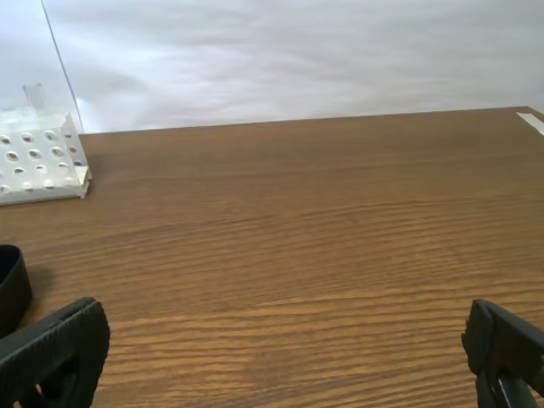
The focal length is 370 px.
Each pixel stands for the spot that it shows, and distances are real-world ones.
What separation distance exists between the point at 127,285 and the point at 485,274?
12.46 inches

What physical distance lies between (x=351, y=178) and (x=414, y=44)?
0.280 meters

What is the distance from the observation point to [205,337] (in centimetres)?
27.8

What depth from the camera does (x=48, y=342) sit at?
0.256 ft

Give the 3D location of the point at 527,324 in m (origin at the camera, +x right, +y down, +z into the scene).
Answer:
(0.055, 0.026, 0.077)

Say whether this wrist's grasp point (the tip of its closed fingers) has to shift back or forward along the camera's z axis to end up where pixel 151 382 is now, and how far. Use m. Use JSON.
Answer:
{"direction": "forward", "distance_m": 0.153}

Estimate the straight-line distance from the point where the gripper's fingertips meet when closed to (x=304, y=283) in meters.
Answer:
0.226

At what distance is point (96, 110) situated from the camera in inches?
22.69

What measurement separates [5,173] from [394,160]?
18.36 inches

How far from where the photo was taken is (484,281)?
12.44 inches

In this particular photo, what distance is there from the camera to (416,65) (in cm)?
59.9

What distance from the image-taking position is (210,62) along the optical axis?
1.831ft

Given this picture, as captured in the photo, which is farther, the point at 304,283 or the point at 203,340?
the point at 304,283

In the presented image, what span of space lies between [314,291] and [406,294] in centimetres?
7.7

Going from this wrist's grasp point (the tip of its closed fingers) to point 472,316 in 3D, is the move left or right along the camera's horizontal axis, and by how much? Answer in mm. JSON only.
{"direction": "right", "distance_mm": 47}

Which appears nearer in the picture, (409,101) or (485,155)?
(485,155)

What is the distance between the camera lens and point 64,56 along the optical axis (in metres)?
0.529

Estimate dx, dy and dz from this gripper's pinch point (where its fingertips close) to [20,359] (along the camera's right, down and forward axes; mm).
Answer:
(-52, 0, -26)

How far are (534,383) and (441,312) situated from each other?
244 mm

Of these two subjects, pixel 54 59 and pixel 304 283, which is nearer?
pixel 304 283

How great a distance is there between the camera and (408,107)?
2.096 ft

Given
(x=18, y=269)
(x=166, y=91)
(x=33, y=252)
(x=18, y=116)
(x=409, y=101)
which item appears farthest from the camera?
(x=409, y=101)

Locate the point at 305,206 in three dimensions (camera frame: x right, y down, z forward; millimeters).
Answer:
(38, 3, 414)

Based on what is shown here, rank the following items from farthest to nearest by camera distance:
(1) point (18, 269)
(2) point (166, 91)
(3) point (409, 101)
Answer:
1. (3) point (409, 101)
2. (2) point (166, 91)
3. (1) point (18, 269)

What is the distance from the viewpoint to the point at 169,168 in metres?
0.495

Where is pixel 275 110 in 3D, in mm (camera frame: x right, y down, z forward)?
(7, -154, 613)

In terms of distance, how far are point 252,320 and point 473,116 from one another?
1.807 ft
